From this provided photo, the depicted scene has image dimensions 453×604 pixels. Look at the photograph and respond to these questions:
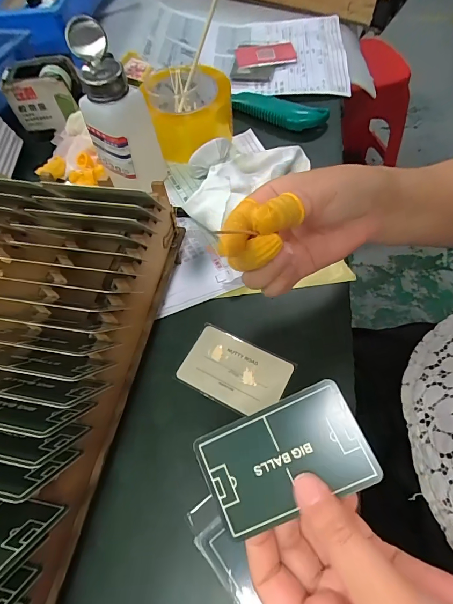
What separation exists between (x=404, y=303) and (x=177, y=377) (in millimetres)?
1018

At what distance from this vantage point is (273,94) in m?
0.48

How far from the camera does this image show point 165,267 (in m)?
0.33

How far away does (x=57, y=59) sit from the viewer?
426 mm

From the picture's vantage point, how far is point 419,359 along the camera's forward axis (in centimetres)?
40.7

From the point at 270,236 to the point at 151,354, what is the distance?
0.535 ft

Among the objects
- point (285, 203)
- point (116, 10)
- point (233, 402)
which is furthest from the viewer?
point (116, 10)

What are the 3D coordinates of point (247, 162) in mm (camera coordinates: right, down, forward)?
(23, -154, 398)

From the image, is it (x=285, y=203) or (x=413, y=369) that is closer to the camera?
(x=285, y=203)

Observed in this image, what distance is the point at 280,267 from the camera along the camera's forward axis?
0.737ft

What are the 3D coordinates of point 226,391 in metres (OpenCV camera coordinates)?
(0.000, 0.073, 0.290)

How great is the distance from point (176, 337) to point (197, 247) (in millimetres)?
99

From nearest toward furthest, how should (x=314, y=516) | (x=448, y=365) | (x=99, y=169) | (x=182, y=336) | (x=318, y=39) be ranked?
(x=314, y=516), (x=182, y=336), (x=448, y=365), (x=99, y=169), (x=318, y=39)

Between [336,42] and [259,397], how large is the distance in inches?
21.38

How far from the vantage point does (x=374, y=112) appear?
3.439ft

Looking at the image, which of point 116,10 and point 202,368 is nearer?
point 202,368

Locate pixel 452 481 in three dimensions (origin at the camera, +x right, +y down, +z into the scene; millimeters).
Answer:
(199, 158, 317)

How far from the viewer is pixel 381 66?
945mm

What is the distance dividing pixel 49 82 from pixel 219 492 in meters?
0.46

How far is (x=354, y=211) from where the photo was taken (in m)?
0.25

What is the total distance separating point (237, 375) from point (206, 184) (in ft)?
0.63

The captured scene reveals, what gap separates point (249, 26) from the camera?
55.8 cm

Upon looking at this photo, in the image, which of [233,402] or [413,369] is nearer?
[233,402]
